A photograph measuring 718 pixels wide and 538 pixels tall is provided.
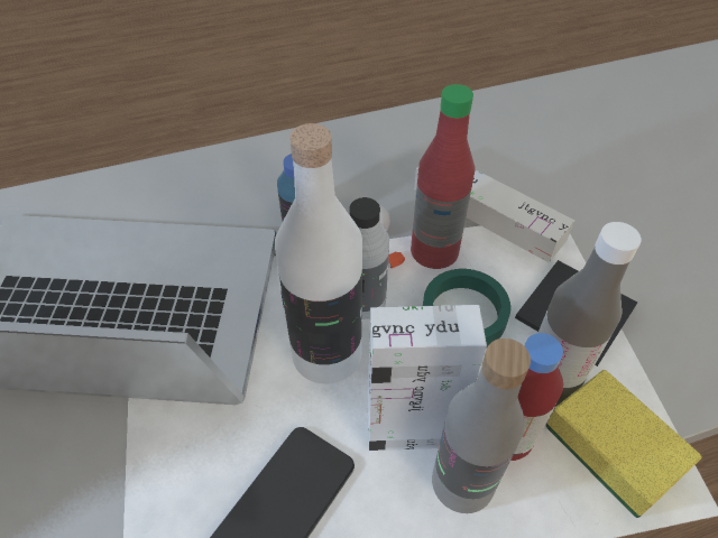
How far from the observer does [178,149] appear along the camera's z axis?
6.641 feet

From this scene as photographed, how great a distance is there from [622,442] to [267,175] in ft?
1.803

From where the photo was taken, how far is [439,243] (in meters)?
0.729

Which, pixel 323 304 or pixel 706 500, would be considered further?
pixel 706 500

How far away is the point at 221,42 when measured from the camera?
7.902ft

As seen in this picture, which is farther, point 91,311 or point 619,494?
point 91,311

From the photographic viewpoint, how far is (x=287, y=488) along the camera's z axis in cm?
59.2

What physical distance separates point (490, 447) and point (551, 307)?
0.158 metres

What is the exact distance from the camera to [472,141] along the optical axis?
916mm

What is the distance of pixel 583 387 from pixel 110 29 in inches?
95.58

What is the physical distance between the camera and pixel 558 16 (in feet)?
8.284

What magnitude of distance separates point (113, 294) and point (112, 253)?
0.205 ft

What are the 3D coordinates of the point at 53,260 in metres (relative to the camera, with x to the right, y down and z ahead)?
(-0.366, -0.010, 0.758)

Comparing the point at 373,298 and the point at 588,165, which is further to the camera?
the point at 588,165

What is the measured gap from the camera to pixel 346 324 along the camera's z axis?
0.594m

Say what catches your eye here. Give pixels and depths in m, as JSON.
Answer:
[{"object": "bottle", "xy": [320, 266], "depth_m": 0.519}, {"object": "laptop", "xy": [131, 293], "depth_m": 0.727}, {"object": "box", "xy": [516, 216], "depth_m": 0.767}]

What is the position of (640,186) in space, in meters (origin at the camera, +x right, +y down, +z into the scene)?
(0.381, -0.112, 0.859)

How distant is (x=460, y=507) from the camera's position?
22.61 inches
